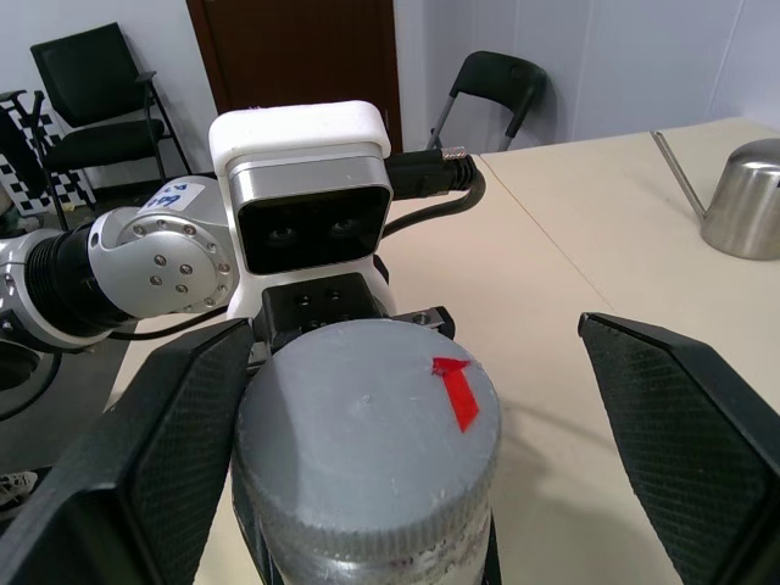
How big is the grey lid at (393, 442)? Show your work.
Actual size ≈ 4.6 cm
Edges: (237, 419), (495, 458)
Size in the image = √((495 − 237)² + (458 − 419)²) = 261 px
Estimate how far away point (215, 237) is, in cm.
21.9
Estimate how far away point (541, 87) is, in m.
1.115
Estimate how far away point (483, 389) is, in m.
0.087
